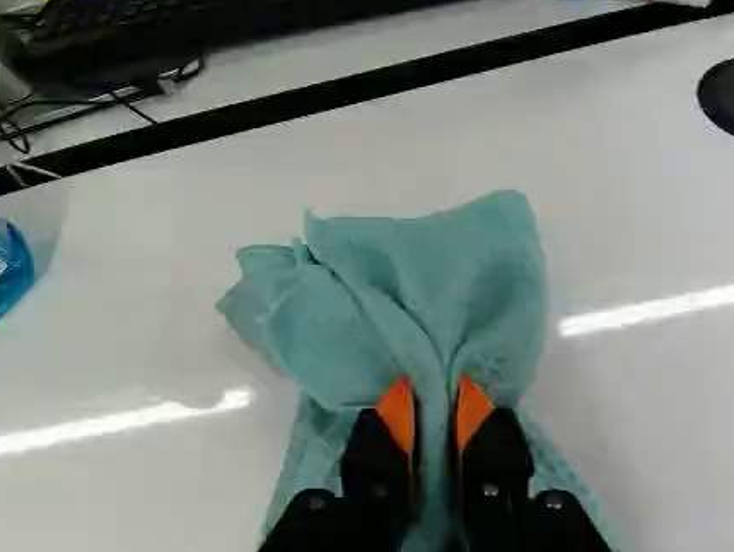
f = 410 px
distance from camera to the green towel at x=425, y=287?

Depth: 17.1 centimeters.

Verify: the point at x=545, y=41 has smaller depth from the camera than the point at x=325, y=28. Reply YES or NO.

YES

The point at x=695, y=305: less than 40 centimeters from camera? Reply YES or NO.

YES

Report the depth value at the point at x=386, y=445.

Estimated at 12.1 centimeters.

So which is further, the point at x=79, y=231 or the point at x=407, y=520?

Farther: the point at x=79, y=231

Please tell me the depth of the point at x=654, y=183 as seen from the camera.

24.1 centimeters, roughly.

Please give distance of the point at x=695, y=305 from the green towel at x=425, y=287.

They're about 15.5 centimeters apart.

